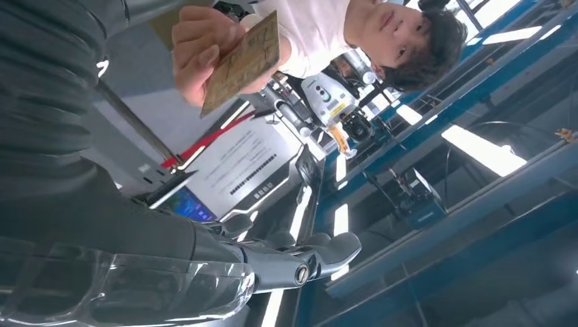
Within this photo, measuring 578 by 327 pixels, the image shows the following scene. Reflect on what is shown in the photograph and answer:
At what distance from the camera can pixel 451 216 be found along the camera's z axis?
207.8 centimetres

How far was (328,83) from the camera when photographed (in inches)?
77.49

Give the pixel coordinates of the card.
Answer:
(240, 62)
